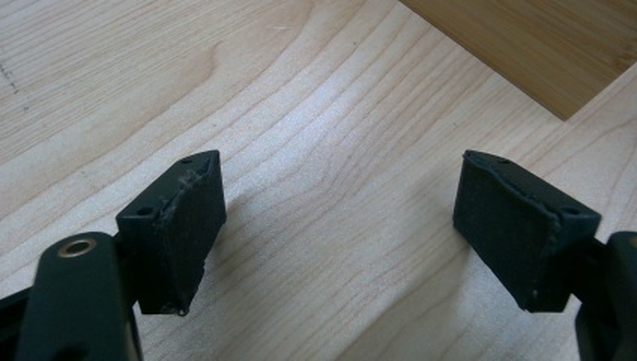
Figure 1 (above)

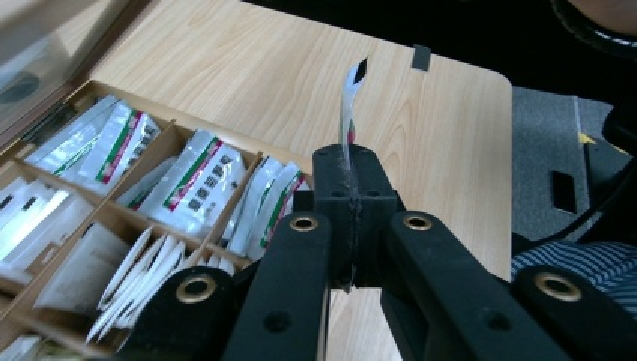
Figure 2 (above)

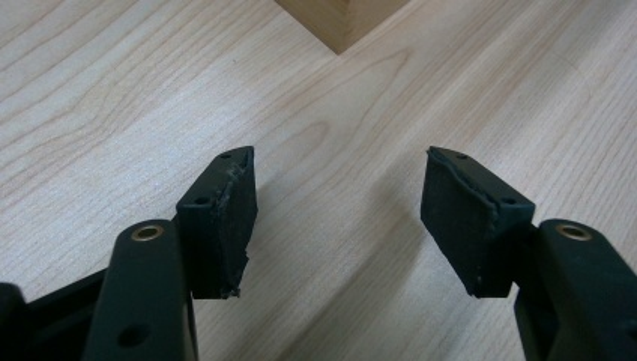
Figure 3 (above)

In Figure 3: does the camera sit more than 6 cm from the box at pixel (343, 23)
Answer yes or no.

Yes.

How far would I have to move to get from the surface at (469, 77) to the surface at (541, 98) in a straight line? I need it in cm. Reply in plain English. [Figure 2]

Roughly 125.9 cm.

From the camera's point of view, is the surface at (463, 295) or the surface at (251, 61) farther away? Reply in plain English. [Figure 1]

The surface at (251, 61), it's more distant.

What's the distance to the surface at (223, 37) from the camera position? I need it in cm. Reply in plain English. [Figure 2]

Close to 40.4 cm.

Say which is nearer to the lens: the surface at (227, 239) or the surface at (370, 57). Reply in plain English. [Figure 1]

It's the surface at (227, 239).

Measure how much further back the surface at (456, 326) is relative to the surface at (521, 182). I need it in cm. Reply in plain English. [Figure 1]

The surface at (456, 326) is 2.0 cm farther back.

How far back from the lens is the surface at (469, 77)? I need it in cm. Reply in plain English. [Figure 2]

Maybe 40.1 cm.

